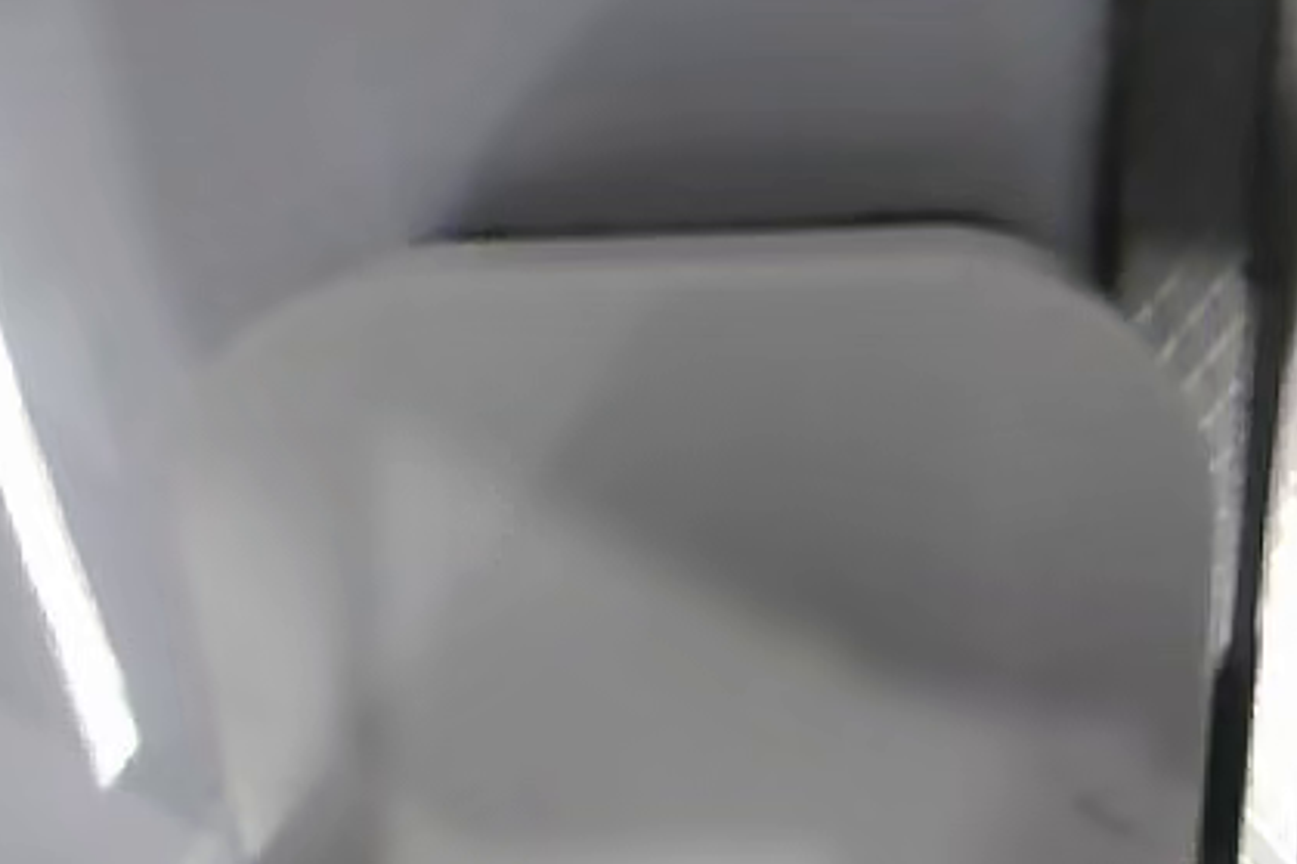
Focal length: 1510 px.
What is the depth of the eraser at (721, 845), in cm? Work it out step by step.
Actual size ≈ 5.9 cm
Edge pixels: (273, 845), (1193, 845)
Size in pixels = 1193 − 273 = 920 px
Depth = focal length × actual size / size in pixels = 1510 × 5.9 / 920 = 9.7 cm
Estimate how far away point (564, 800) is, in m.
0.097
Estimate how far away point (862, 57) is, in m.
0.099
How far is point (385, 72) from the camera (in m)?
0.101
